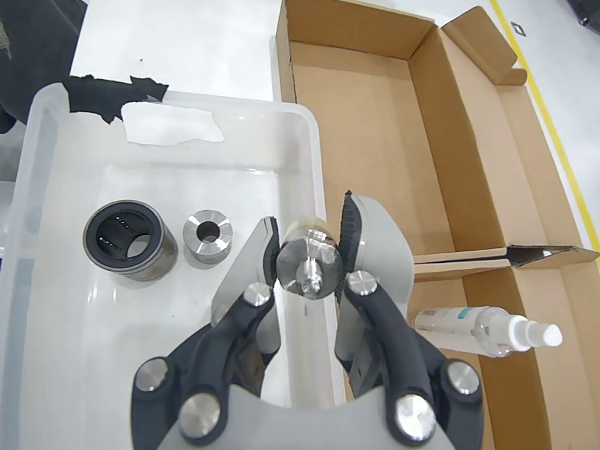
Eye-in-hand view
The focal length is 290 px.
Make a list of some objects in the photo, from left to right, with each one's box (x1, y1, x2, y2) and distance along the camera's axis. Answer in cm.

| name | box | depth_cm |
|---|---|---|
| silver metal ring | [183, 209, 233, 265] | 24.9 |
| clear spray bottle | [413, 306, 563, 357] | 22.3 |

